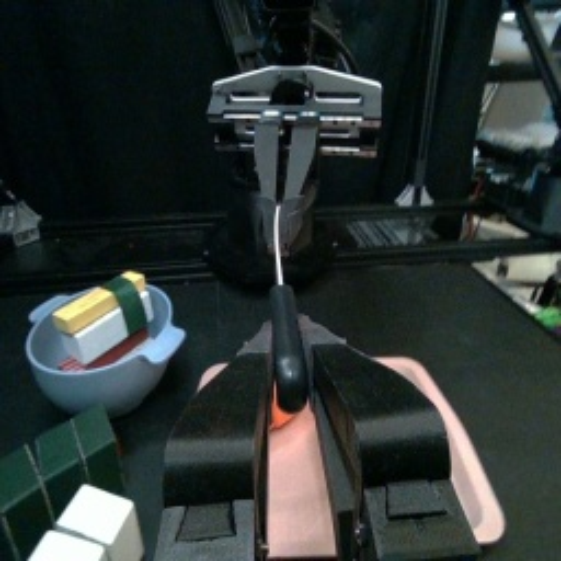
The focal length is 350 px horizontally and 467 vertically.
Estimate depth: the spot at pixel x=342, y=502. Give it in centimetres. approximately 10.2 centimetres
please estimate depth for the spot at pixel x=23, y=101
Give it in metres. approximately 0.672 metres
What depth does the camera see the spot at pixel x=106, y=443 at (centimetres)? approximately 25.0 centimetres
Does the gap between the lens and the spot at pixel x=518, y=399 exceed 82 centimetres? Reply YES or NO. NO
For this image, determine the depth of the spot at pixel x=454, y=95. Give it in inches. approximately 29.7 inches
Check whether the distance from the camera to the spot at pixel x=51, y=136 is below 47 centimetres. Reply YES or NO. NO
